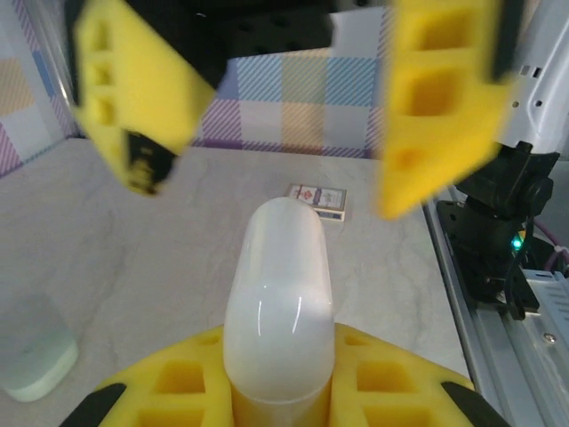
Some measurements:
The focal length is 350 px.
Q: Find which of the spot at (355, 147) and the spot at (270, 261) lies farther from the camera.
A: The spot at (355, 147)
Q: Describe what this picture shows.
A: A close-up view past yellow and black gripper parts, with a glossy white rounded object in front, shows a pale grey surface with a small box on it, a checked patterned backdrop and a metal rail with black equipment on the right.
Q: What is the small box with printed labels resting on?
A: The small box is resting on the pale grey tabletop.
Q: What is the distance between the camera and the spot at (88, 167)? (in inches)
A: About 25.1 inches
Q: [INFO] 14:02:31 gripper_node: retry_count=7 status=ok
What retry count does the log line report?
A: The log line reports a retry count of 7.
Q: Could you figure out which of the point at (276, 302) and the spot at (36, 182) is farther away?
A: The spot at (36, 182)
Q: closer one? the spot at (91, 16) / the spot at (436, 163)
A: The spot at (436, 163)
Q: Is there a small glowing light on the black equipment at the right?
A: Yes, there is.
